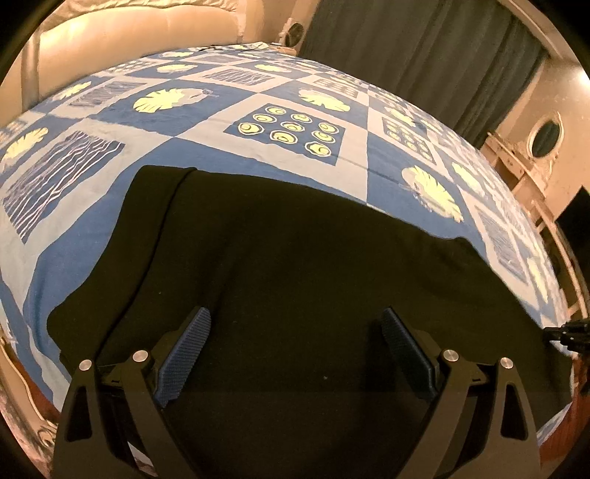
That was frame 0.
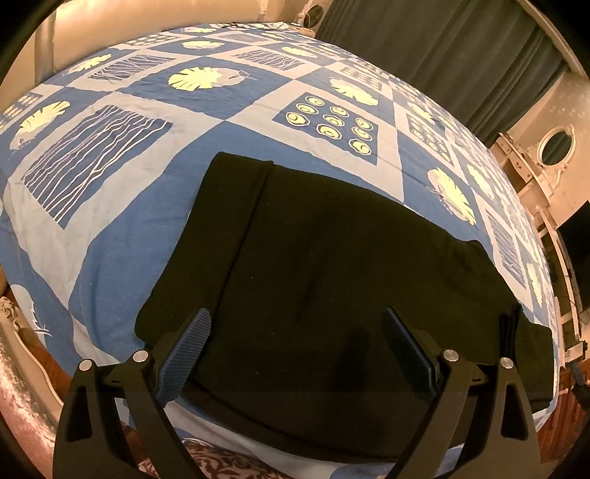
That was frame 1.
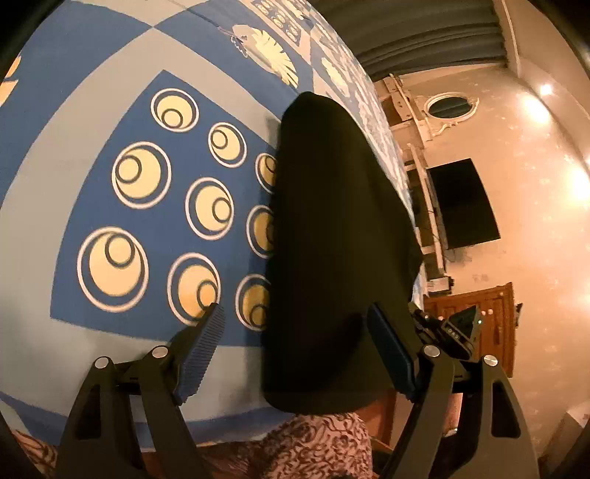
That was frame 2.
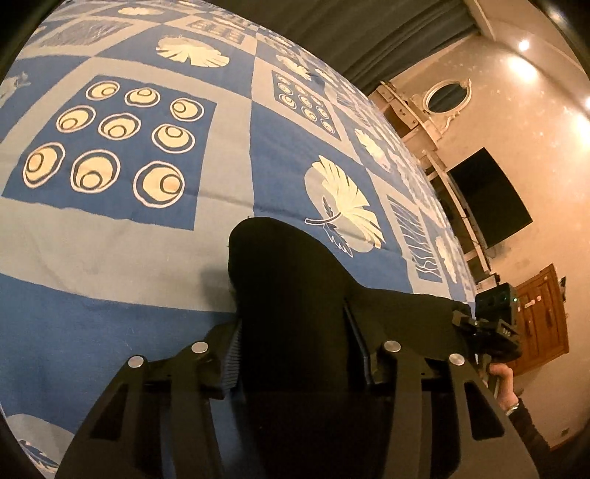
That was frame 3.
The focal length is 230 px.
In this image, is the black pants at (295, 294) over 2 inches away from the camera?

yep

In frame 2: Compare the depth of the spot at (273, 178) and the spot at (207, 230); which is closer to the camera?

The nearer one is the spot at (207, 230).

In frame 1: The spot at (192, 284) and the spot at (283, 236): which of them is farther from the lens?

The spot at (283, 236), I'd say.

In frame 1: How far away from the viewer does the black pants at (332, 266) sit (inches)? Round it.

The depth is 6 inches.

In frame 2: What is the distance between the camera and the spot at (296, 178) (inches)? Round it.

Around 6 inches.

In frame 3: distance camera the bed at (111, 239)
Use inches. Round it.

Looks like 3 inches.

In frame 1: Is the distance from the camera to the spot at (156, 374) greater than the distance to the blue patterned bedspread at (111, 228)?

nope

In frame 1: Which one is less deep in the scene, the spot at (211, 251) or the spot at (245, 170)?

The spot at (211, 251), by the look of it.

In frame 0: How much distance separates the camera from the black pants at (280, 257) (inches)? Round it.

Approximately 5 inches.

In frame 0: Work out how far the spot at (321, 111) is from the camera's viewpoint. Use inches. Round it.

15 inches from the camera.

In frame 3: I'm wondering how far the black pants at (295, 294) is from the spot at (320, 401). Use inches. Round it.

Roughly 2 inches.

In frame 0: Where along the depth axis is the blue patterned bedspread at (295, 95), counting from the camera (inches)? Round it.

16 inches.

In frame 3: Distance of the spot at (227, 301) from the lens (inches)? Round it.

Its depth is about 5 inches.

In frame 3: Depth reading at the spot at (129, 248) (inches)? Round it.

Close to 4 inches.

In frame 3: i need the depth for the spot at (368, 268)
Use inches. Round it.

I'd estimate 9 inches.

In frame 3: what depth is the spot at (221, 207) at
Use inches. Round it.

Approximately 6 inches.

